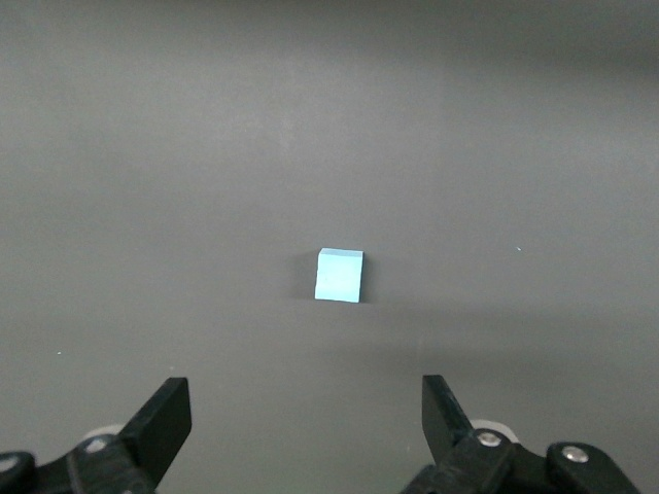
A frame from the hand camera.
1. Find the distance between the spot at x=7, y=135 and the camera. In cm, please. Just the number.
58.9
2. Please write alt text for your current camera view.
A light blue block sits alone on a grey surface in front of a black robot gripper.
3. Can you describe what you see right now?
I see a small pale blue block on a plain grey surface, with two black gripper fingers at the bottom corners of the view.
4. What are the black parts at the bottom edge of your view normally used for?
Gripping and picking up objects
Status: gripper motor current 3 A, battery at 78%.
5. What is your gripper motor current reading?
My gripper motor current is 3 A.
